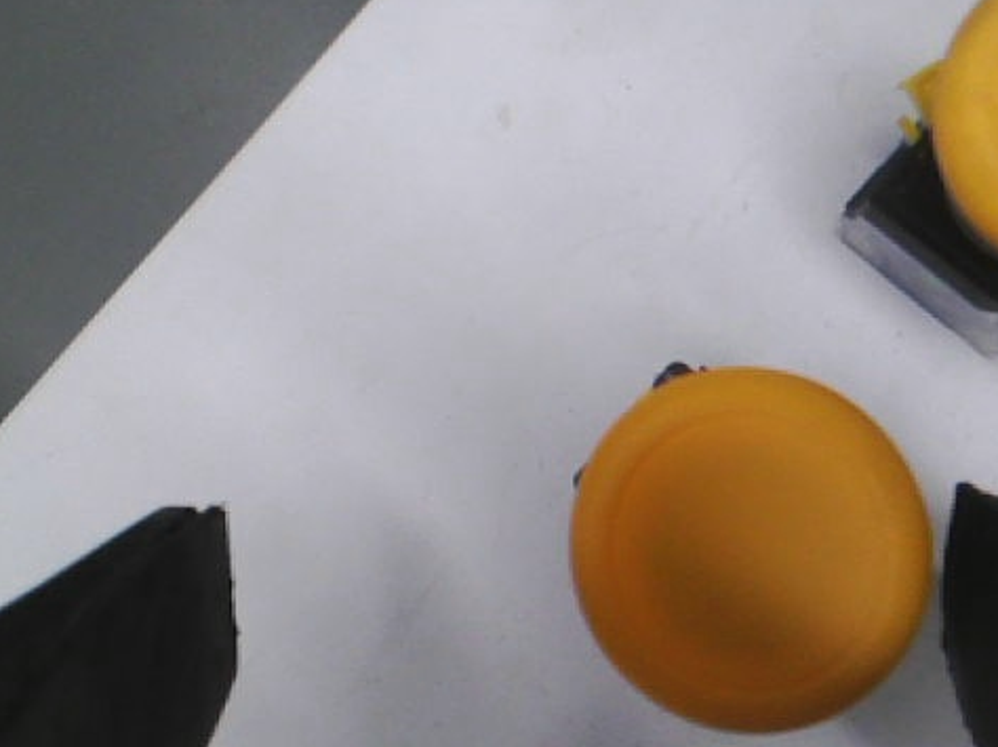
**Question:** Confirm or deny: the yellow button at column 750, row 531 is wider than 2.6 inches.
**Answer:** no

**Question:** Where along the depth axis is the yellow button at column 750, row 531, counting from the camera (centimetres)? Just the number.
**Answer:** 11.1

